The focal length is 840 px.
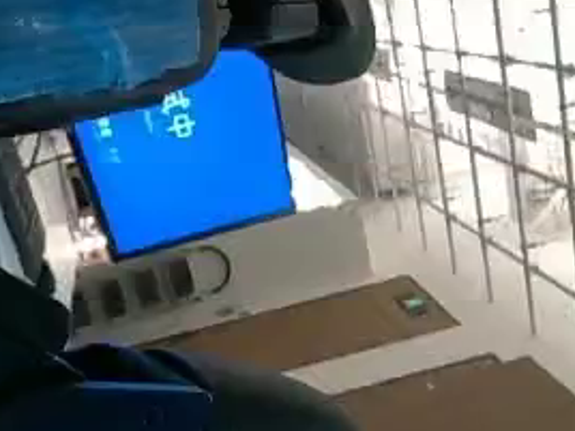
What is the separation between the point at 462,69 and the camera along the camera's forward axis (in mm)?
4619

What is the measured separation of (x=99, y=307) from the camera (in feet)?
15.994

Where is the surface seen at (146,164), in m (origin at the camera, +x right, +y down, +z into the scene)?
(-0.233, -0.084, 1.379)

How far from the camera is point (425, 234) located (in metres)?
5.235

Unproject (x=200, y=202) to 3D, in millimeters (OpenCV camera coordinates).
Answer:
(-149, -21, 1429)

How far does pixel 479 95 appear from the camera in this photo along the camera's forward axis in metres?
4.541

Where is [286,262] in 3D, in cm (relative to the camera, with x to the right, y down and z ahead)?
(-1.3, 27.9, 494.6)

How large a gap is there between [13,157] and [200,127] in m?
0.305

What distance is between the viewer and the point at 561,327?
4.154 m

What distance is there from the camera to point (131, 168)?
4.512 feet

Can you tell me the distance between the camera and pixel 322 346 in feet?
14.025

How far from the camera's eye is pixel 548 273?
428.8 centimetres

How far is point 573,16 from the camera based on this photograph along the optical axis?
3789 millimetres
